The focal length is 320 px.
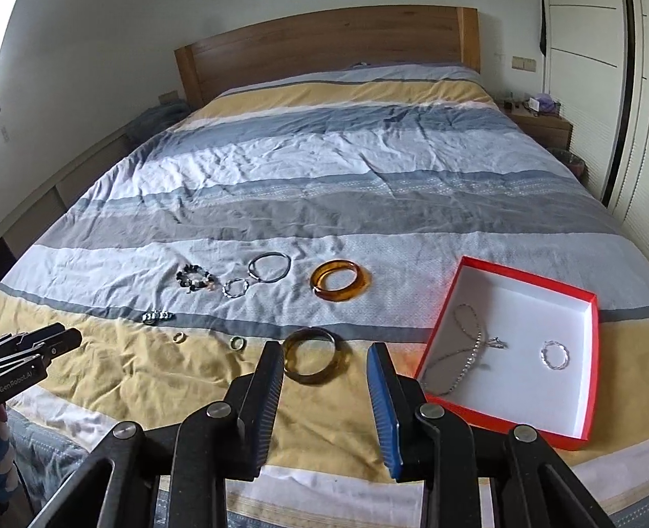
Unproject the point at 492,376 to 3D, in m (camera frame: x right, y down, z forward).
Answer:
(0.190, 0.126, 0.304)

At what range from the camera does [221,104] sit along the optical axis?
143.4 centimetres

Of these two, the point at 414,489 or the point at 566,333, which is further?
the point at 566,333

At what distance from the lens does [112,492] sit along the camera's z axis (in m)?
0.044

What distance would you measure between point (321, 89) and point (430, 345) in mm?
1373

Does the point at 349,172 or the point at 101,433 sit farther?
the point at 349,172

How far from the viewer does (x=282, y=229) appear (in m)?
0.571

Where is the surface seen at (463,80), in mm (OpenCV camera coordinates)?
(669, -885, 1227)

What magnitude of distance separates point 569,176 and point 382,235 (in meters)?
0.573

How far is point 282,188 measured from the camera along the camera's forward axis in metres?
0.708

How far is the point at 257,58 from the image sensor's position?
1.578 metres

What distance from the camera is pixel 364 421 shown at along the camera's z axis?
0.960 feet

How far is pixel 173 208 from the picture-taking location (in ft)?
2.391

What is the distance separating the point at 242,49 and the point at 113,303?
1.741 m

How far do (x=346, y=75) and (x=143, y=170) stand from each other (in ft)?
3.463

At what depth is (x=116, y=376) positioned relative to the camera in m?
0.361

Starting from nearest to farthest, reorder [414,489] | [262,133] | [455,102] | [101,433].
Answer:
1. [414,489]
2. [101,433]
3. [262,133]
4. [455,102]
